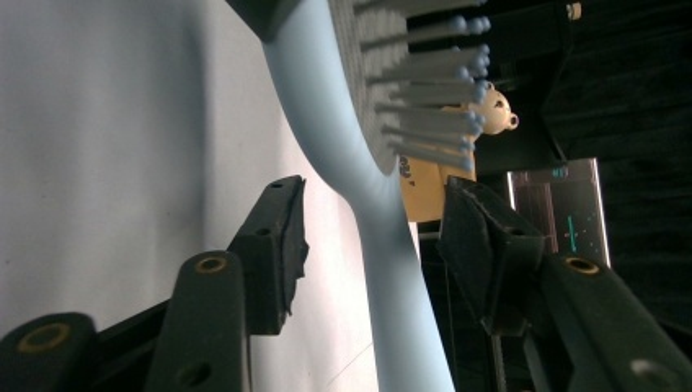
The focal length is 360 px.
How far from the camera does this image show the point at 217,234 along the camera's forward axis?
0.361 feet

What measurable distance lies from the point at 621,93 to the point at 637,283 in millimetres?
907

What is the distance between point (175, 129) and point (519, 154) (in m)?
1.638

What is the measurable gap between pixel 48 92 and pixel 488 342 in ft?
3.957

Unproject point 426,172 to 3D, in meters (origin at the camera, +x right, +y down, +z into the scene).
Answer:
(0.051, -0.014, 0.221)

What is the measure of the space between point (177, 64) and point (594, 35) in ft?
7.439

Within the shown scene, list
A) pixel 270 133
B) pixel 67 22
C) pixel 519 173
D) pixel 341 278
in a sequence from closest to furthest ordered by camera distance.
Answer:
pixel 67 22, pixel 270 133, pixel 341 278, pixel 519 173

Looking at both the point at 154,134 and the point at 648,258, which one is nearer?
the point at 154,134

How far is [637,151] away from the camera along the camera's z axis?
5.505 ft

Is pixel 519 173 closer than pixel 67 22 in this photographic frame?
No

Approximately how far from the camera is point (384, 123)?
88mm

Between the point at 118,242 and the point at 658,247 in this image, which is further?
the point at 658,247

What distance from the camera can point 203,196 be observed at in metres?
0.106

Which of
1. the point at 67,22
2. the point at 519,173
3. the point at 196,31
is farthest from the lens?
the point at 519,173

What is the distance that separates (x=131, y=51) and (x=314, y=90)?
53 mm

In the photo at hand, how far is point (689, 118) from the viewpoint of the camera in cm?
164.2

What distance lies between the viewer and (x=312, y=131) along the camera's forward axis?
0.250 feet

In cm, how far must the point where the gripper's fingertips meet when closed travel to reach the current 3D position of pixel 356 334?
12.3

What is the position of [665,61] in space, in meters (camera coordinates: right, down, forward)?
(1.533, -0.644, 1.692)

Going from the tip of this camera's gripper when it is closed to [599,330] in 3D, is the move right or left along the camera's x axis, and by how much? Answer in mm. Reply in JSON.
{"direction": "right", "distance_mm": 24}

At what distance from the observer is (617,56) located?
1744 mm

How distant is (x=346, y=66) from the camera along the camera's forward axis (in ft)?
0.243

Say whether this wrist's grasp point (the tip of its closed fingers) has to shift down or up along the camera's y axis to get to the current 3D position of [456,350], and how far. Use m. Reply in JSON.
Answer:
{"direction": "down", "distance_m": 0.691}

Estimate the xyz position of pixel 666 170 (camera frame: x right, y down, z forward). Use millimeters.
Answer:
(1498, -116, 1641)

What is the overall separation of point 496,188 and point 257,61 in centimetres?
157.7

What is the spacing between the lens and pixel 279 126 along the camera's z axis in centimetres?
15.5

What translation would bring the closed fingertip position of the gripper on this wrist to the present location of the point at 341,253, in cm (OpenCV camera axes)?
(-1.1, 2.7, 9.1)
